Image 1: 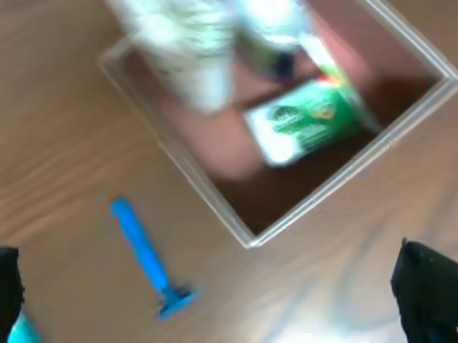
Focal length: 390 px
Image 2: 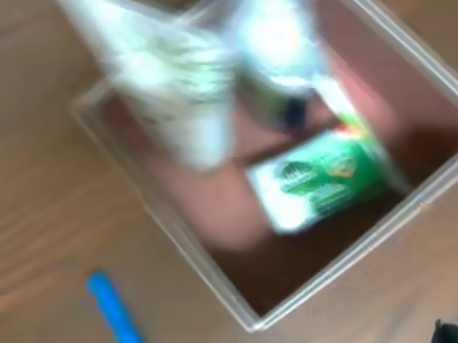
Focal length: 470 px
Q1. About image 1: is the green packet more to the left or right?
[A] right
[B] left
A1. [A]

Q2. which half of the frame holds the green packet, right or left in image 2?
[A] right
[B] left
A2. [A]

